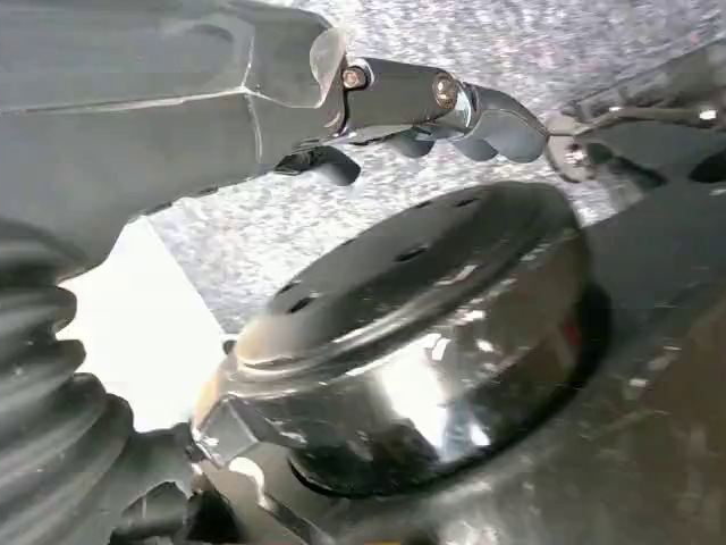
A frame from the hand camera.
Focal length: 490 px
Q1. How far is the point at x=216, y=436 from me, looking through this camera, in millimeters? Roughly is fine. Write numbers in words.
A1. One hundred twenty-six millimetres.

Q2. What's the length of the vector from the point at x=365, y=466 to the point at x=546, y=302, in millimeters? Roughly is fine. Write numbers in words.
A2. Fifty-four millimetres.

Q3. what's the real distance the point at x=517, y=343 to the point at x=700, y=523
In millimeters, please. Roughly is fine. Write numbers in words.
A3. Seventy-five millimetres.

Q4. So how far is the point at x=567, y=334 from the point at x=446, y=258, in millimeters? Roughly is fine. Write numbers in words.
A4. Thirty-four millimetres.

